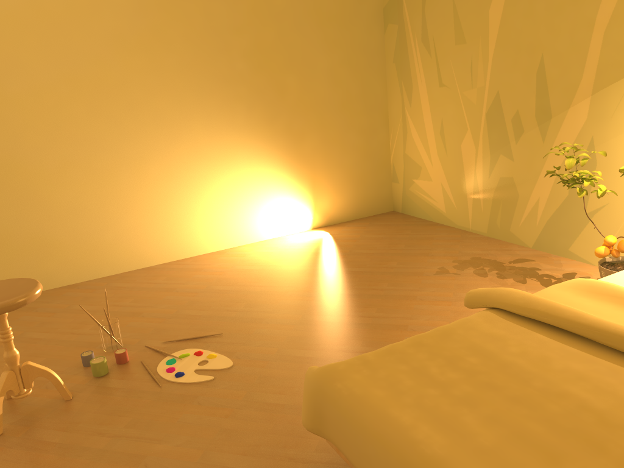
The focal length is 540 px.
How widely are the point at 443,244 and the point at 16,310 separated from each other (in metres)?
2.98

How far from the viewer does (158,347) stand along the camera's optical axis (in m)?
2.82

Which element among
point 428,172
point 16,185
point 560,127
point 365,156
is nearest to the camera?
point 560,127

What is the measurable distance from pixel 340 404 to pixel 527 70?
9.34ft

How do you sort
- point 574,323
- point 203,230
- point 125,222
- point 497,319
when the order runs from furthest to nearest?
point 203,230 → point 125,222 → point 497,319 → point 574,323

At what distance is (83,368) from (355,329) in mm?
1374

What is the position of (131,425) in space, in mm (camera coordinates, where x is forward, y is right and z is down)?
(2170, -723, 767)

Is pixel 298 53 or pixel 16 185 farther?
pixel 298 53

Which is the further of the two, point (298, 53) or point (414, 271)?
point (298, 53)

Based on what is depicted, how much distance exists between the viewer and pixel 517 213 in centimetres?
382

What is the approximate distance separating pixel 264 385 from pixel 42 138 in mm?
2444

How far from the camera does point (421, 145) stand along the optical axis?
15.0 ft

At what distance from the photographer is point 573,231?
3441 millimetres

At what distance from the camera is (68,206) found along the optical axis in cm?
381

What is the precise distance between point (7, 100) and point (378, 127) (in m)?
2.93

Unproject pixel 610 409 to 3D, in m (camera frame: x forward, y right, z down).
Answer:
(1.32, 0.73, 0.43)

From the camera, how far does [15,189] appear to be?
11.9ft

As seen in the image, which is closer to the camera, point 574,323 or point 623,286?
point 574,323

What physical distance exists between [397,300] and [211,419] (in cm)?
136

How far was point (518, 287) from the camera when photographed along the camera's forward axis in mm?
3142

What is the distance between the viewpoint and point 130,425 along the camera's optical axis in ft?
7.11

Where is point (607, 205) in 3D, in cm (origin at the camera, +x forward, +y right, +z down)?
(320, 175, -17)

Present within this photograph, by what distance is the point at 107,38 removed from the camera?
3.71 m
